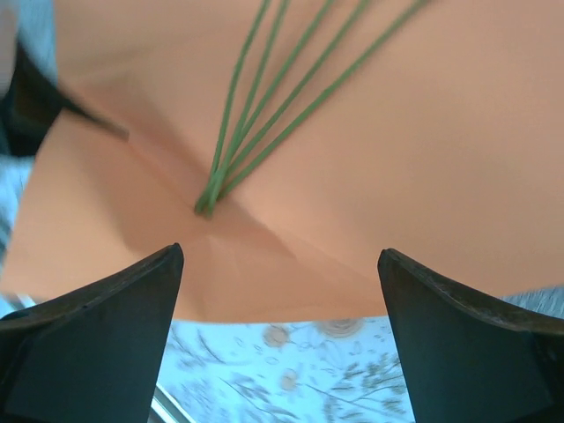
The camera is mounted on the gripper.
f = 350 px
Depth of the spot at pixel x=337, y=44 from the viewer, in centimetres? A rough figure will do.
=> 31 cm
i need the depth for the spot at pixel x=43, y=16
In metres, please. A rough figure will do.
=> 0.35 m
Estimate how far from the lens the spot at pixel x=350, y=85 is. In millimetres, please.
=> 303 mm
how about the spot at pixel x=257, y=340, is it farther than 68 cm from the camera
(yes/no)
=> no
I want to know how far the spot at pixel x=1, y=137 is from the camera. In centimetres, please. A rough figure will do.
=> 21 cm
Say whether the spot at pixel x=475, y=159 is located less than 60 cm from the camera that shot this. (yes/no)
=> yes
